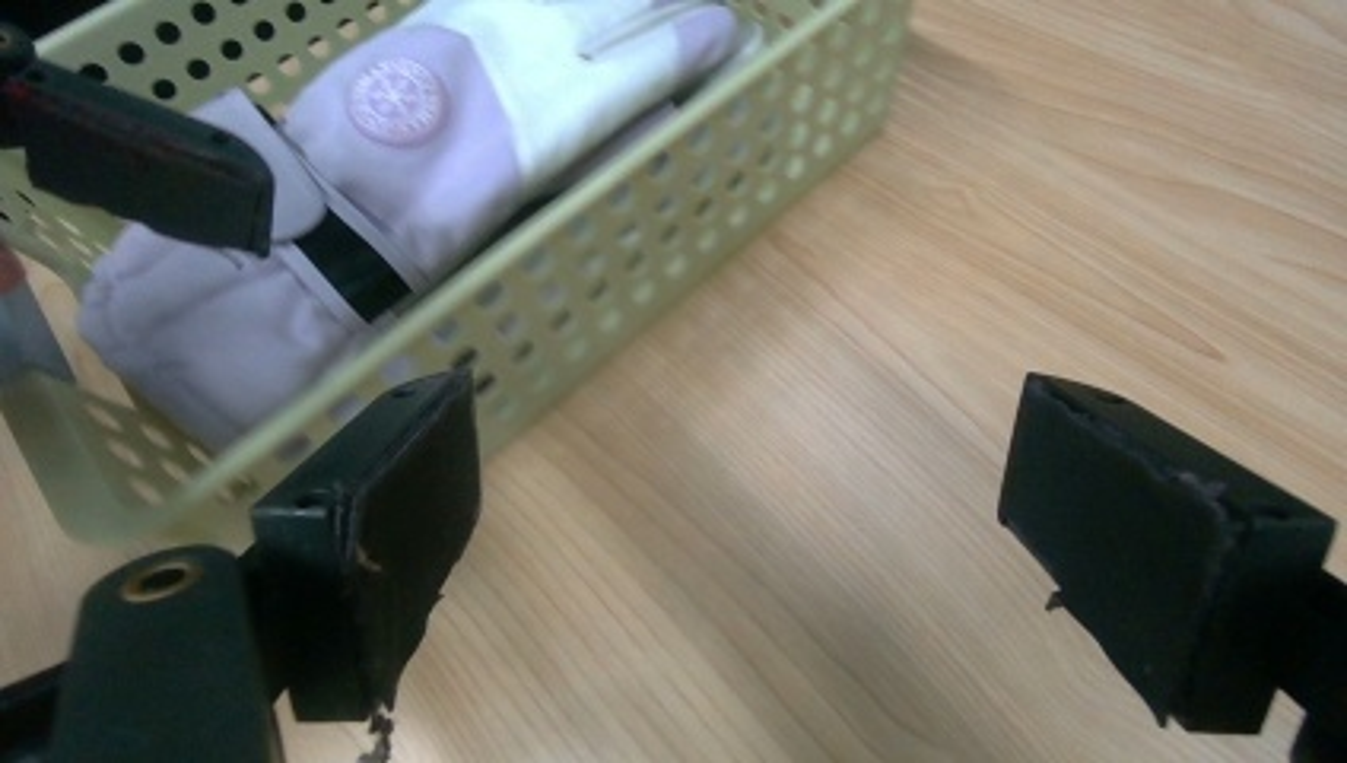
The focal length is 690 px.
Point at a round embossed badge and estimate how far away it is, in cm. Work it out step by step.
Location: (395, 103)
Edge pixels: (366, 135), (429, 72)
Apparent size = sqrt((429 - 366)**2 + (135 - 72)**2) = 89 px
Physical size ~ 2.9 cm
Depth = focal length * physical size / apparent size = 690 * 2.9 / 89 = 22.5 cm
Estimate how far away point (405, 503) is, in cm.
6.6
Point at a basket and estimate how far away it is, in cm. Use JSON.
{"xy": [586, 271], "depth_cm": 19.9}
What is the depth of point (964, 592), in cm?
19.6
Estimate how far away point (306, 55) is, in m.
0.29
